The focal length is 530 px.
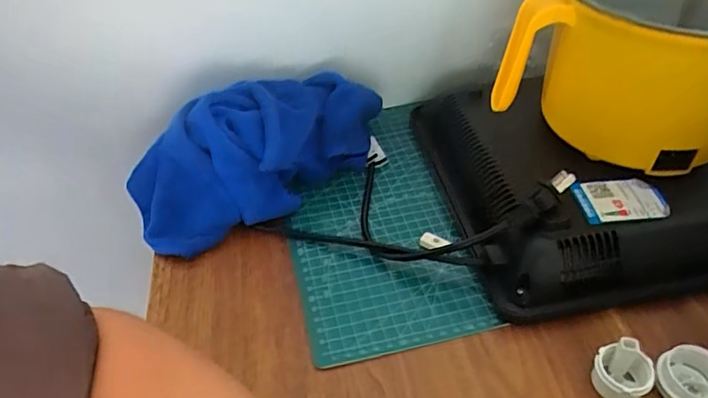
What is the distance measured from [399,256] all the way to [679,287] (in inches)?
8.27

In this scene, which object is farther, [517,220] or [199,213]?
[199,213]

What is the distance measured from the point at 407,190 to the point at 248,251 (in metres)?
0.16

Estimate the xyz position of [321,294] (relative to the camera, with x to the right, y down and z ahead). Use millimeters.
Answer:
(-25, 74, 409)

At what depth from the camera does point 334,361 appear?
366 millimetres

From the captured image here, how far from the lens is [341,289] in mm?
412

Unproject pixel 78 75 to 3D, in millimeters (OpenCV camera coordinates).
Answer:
(-241, -108, 471)

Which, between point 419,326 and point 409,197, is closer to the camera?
point 419,326

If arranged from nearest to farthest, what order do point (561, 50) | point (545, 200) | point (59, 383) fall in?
point (59, 383) < point (545, 200) < point (561, 50)

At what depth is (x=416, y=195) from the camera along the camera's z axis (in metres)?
0.49

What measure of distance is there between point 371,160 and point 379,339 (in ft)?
0.64

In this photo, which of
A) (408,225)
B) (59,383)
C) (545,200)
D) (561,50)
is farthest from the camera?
(408,225)

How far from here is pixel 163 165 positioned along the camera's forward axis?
0.46m

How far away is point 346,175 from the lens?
19.86 inches

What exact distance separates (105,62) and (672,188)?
0.47m

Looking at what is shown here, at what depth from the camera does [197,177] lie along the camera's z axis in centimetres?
44.9

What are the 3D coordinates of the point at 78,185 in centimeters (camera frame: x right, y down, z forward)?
(-31.3, -1.5, 60.9)

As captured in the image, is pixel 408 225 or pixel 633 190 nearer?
pixel 633 190

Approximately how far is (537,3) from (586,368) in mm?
272

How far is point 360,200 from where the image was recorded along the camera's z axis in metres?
0.49

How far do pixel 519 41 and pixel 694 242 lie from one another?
0.20m

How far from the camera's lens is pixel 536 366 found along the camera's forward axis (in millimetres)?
361

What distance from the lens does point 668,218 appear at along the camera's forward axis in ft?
1.28
